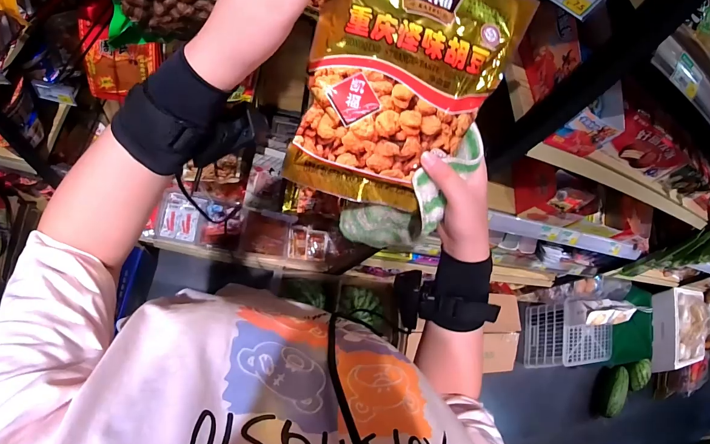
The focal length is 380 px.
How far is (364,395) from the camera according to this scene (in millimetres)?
254

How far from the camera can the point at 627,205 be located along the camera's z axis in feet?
2.690

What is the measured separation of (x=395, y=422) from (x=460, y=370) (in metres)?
0.194

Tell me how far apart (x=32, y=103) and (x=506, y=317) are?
1.771 metres

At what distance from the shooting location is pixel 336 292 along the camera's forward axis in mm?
1359

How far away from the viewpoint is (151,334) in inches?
9.10

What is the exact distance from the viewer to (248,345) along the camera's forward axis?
25.1 cm

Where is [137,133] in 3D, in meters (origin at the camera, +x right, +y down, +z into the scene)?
(-0.146, -0.060, 0.218)

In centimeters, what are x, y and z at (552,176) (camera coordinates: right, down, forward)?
(38.2, -8.0, 64.2)

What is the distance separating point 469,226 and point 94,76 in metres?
0.731

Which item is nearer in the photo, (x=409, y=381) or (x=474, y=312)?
(x=409, y=381)

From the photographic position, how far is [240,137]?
0.272 metres

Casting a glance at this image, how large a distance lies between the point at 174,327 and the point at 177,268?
3.944ft

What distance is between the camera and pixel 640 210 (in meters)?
0.847

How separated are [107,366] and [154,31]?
38.0 cm

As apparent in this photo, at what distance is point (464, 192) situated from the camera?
1.110ft

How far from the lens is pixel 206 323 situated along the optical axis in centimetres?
25.0

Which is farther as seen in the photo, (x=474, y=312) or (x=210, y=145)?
(x=474, y=312)

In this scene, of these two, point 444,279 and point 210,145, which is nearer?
point 210,145

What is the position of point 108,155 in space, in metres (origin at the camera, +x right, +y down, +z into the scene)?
(-0.175, -0.047, 0.223)

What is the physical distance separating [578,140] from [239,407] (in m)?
0.509
